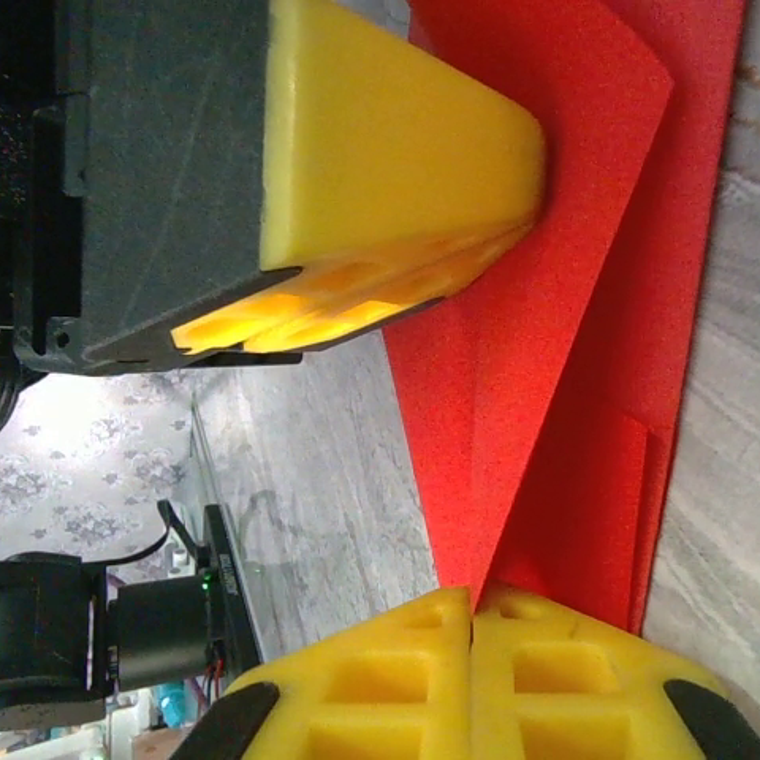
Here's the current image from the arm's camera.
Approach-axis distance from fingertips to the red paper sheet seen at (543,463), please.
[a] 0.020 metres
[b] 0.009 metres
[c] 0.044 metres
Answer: [b] 0.009 metres
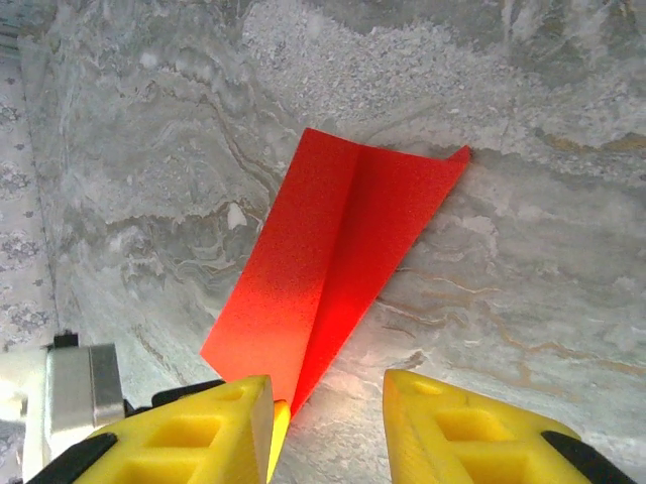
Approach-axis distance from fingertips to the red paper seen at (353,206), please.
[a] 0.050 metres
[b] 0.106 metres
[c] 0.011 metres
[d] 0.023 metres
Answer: [b] 0.106 metres
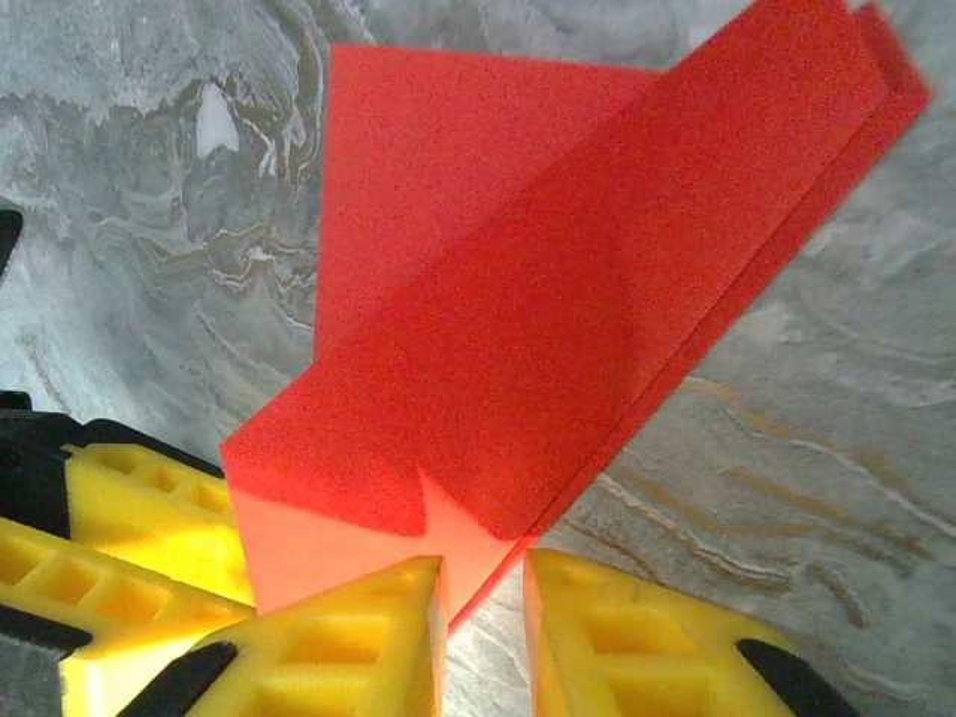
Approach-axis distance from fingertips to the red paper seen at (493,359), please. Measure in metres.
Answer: 0.013 metres
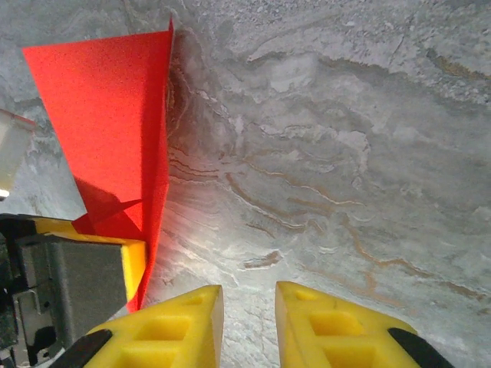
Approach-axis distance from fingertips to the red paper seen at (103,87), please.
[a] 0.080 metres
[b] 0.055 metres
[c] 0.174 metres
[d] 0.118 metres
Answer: [d] 0.118 metres
